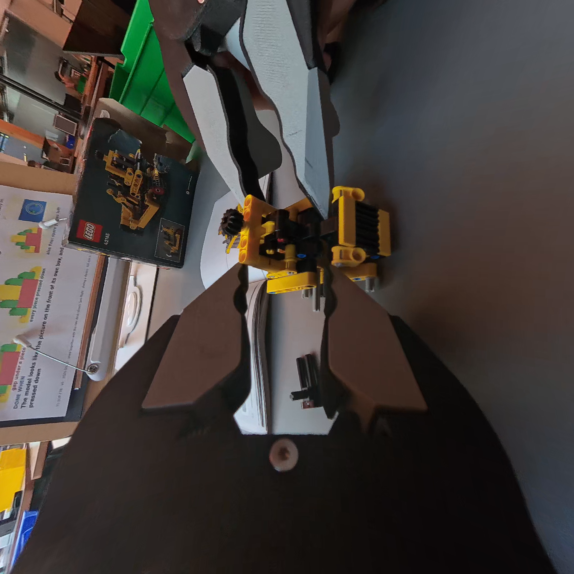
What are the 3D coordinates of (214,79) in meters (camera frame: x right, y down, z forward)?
(-0.038, -0.110, 0.127)

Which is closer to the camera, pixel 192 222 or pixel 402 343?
pixel 402 343

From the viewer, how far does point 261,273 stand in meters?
0.206

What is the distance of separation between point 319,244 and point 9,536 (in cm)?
214.3

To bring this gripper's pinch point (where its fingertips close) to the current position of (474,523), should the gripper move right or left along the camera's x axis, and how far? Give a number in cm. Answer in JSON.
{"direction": "right", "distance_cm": 3.2}

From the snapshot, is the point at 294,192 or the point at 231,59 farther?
the point at 294,192

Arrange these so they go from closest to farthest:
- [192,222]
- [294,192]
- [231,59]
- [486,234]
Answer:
[486,234]
[231,59]
[294,192]
[192,222]

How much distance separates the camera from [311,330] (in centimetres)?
16.7

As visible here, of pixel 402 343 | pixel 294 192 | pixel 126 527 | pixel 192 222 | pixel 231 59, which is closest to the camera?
pixel 126 527

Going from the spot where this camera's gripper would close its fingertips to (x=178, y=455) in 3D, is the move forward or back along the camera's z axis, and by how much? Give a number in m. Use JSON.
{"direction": "back", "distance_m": 0.103}

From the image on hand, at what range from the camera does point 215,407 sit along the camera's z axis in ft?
0.216

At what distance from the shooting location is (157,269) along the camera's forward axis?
403 mm

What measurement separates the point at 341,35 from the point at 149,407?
280mm

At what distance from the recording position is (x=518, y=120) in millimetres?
107

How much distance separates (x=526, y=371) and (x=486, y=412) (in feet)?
0.074

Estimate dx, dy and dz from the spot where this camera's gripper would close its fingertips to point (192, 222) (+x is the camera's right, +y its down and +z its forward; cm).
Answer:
(-13.4, -7.6, 18.8)

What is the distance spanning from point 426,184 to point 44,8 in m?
8.067

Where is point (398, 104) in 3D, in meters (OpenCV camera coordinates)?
(0.069, -0.113, 0.149)

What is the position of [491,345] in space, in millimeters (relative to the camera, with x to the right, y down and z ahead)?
(86, 24, 101)

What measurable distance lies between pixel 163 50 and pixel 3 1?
25.981ft

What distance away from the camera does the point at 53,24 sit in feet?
14.992

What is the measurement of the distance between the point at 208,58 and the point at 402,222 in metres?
0.145

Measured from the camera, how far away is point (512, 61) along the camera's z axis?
0.368 ft

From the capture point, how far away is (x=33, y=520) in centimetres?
25.2

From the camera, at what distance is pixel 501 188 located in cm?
10.8

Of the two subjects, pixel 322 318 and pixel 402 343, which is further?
pixel 322 318

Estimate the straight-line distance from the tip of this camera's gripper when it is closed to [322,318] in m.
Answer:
0.045
